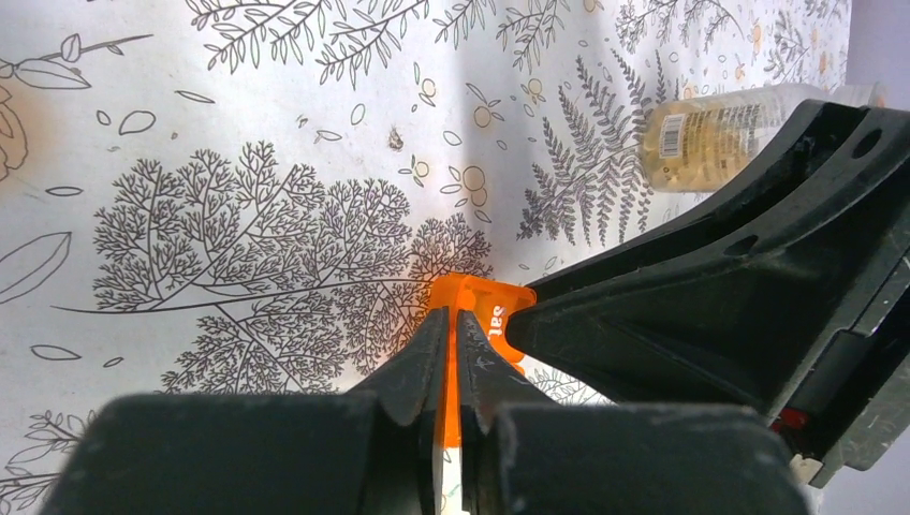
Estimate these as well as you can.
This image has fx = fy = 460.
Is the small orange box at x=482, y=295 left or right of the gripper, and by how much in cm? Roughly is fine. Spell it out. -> one centimetre right
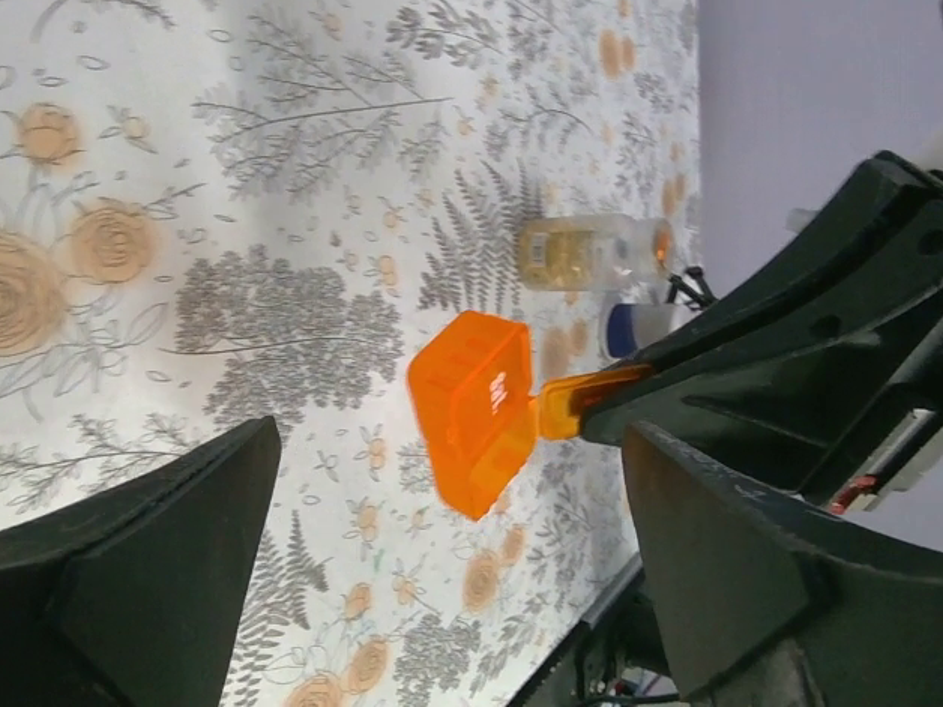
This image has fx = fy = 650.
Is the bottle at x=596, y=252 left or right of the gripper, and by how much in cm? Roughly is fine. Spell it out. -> nine centimetres right
